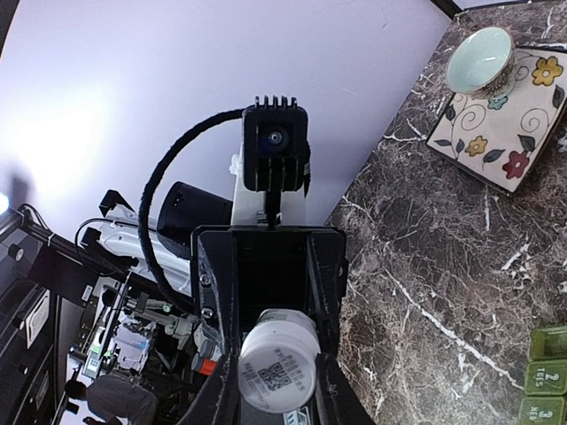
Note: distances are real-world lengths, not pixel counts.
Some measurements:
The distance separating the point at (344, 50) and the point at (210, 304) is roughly 23.6 inches.
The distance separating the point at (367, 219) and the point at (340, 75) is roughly 12.4 inches.
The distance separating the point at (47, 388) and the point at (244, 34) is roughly 256.3 inches.
